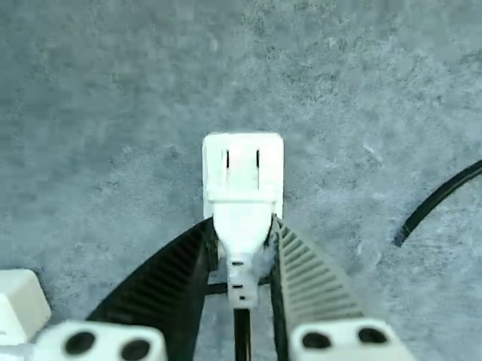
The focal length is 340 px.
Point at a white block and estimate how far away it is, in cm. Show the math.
Position in the image: (25, 312)
Opposite edges: (25, 269), (25, 342)
Size in the image = 342 - 269 = 73 px
Physical size ≈ 3.2 cm
Depth = focal length · physical size / size in the image = 340 · 3.2 / 73 = 14.9 cm
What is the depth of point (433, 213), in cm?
12.4
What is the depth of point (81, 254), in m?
0.14
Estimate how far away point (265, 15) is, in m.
0.10
